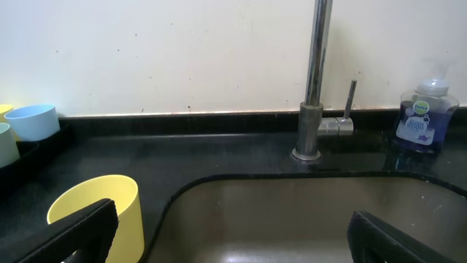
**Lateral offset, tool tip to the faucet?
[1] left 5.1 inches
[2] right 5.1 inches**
[2] right 5.1 inches

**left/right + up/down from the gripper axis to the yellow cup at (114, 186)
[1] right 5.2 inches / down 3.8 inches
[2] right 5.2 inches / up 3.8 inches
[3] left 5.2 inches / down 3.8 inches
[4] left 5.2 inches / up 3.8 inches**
[3] left 5.2 inches / down 3.8 inches

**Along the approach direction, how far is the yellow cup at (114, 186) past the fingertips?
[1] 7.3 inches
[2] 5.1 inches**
[2] 5.1 inches

